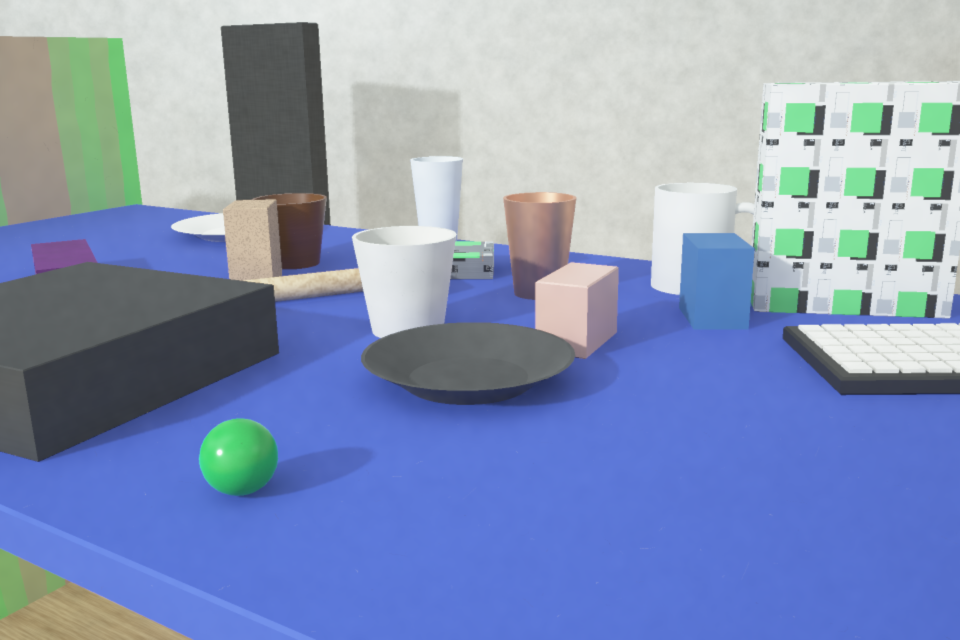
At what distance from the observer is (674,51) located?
10.218 feet

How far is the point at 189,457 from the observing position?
0.547 meters

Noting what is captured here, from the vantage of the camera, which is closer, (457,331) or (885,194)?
(457,331)

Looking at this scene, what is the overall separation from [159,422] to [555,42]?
2776 millimetres

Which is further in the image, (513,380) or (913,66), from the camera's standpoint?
(913,66)

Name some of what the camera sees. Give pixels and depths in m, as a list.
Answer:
- block [579,305]: 0.706 m
- plate [468,361]: 0.703 m

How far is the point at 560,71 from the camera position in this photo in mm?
3152

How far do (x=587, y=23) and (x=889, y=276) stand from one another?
2.499 metres

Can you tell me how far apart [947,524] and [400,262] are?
445 millimetres

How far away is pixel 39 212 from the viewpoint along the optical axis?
55.14 inches

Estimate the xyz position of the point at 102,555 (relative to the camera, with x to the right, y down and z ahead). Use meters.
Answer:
(-0.189, 0.118, 0.444)

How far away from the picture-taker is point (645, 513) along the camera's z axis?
1.550 feet

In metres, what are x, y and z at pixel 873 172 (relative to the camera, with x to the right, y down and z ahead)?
(0.351, -0.132, 0.789)

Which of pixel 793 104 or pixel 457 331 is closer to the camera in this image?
pixel 457 331

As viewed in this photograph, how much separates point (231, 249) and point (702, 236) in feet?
1.596

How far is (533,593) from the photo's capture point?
40.3 cm

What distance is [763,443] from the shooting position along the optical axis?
55.6 cm

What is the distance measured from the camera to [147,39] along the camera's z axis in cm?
319.0
